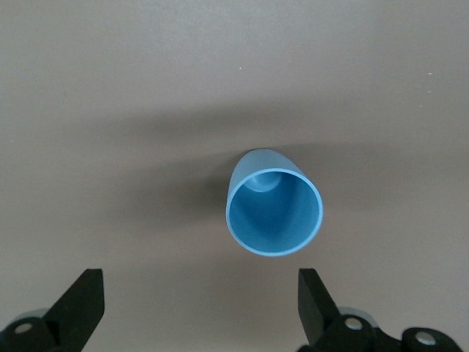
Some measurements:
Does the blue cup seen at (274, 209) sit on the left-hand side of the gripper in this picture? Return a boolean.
False

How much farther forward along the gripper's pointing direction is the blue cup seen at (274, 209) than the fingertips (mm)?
Roughly 181 mm.

